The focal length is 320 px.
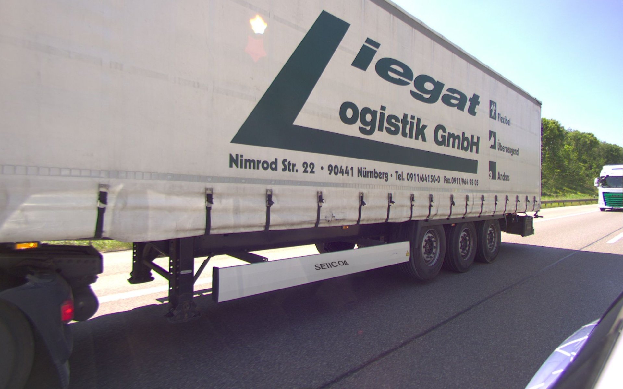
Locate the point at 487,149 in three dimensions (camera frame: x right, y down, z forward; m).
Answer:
(3.62, -0.79, 6.49)

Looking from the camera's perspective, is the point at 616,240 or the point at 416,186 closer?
the point at 416,186

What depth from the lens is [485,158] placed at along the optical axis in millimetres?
6406

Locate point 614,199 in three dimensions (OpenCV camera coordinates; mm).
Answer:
(25946, 683, 27187)

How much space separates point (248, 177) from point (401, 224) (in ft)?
10.2

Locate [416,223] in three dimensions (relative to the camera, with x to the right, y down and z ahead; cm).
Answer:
(170, 50, 501)

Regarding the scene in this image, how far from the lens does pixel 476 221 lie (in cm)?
685

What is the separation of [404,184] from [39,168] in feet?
13.1

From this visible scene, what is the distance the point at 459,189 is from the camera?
5.69 meters

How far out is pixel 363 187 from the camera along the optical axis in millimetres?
4053

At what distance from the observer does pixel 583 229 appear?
13.0 m

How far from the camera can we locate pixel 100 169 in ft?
6.89

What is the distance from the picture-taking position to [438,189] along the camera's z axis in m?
5.22

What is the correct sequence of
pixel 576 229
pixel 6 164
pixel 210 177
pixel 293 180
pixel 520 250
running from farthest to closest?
pixel 576 229 → pixel 520 250 → pixel 293 180 → pixel 210 177 → pixel 6 164

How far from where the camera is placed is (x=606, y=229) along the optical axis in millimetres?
13253

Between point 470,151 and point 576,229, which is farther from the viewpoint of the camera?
point 576,229

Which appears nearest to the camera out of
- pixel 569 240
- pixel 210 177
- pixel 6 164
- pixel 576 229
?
pixel 6 164

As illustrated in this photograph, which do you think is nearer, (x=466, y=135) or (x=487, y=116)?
(x=466, y=135)

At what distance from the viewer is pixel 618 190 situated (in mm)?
27000

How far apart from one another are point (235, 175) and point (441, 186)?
144 inches

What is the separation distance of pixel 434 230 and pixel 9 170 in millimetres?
5328

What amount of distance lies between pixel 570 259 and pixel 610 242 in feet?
12.5

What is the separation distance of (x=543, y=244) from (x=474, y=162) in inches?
208
